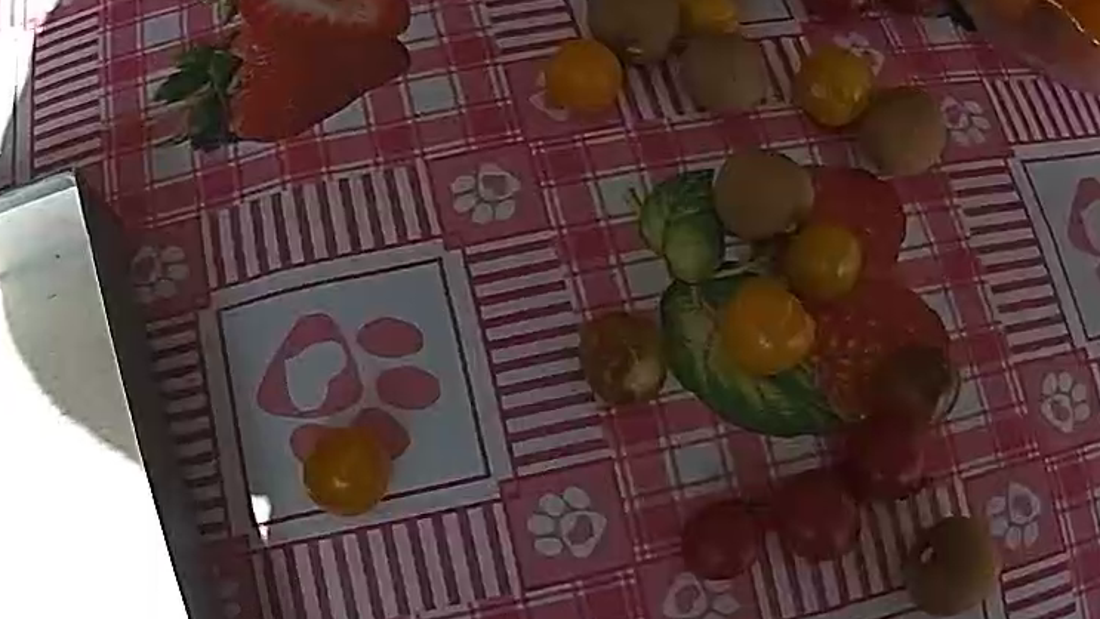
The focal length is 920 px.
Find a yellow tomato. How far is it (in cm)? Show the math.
Location: (764, 328)
Edge pixels: (730, 296), (797, 363)
Span in the image = √((797 - 730)² + (363 - 296)²) = 95 px
True span ≈ 2.4 cm
Distance = focal length × true span / span in the image = 920 × 2.4 / 95 = 23.2 cm
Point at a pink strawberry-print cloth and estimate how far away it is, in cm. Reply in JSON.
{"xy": [403, 267], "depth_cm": 24.7}
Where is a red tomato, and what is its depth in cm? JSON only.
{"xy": [815, 507], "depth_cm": 21.2}
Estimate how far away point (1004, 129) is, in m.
0.246
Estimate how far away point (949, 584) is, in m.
0.204
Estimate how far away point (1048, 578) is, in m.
0.220
